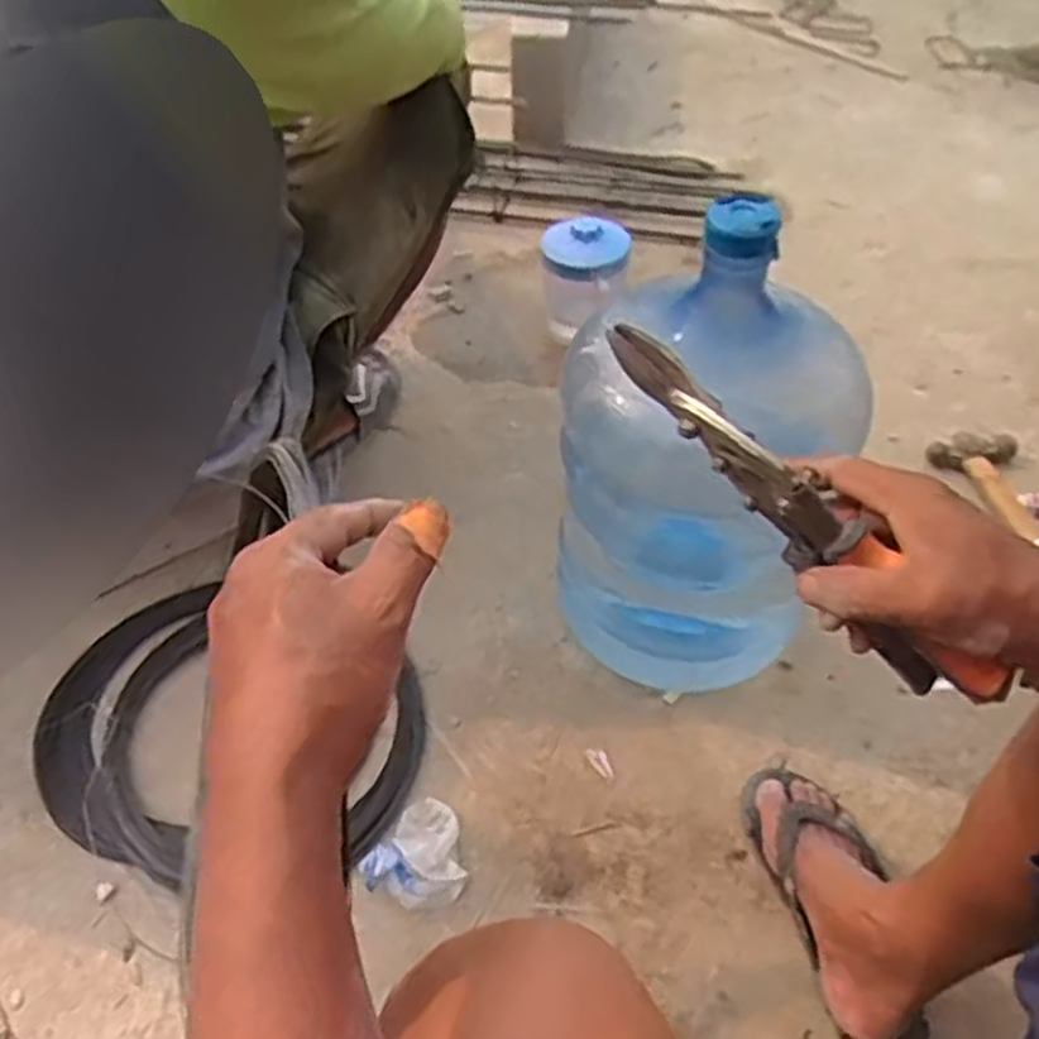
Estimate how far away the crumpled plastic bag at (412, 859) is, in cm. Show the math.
Opposite edges: (419, 799), (419, 909)
Real span ≈ 10.2 cm
Span in the image = 909 - 799 = 110 px
Focal length ≈ 960 px
Depth = focal length * real span / span in the image = 960 * 10.2 / 110 = 89.0 cm
